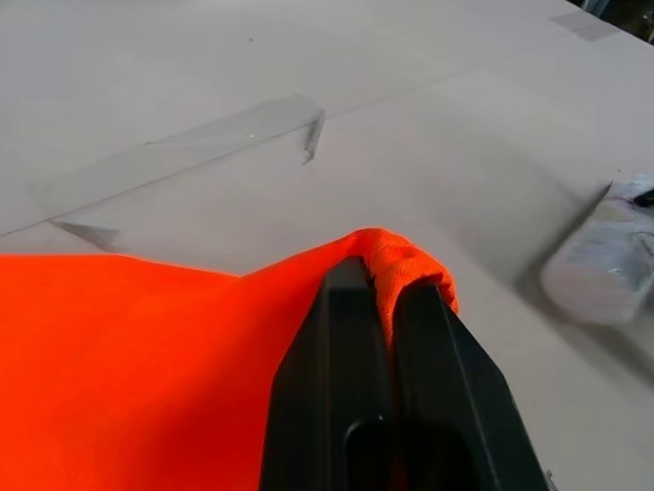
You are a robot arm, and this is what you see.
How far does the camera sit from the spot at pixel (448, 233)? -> 245 millimeters
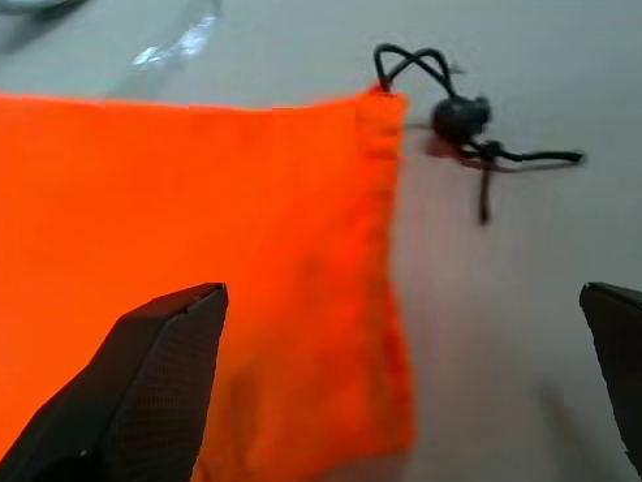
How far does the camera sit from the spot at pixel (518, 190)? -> 146 millimeters
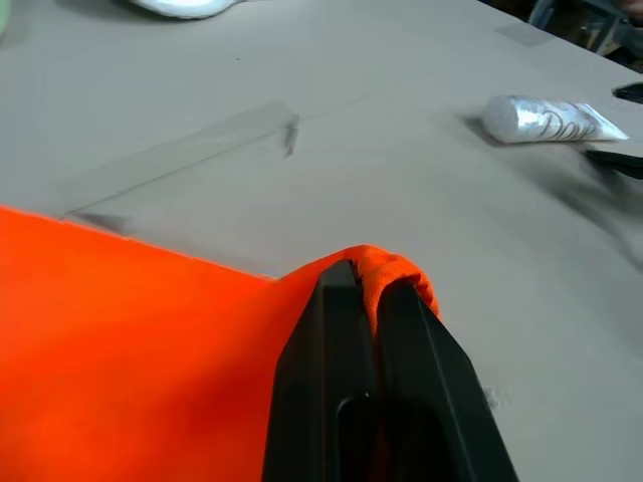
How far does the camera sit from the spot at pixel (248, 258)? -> 201 millimeters
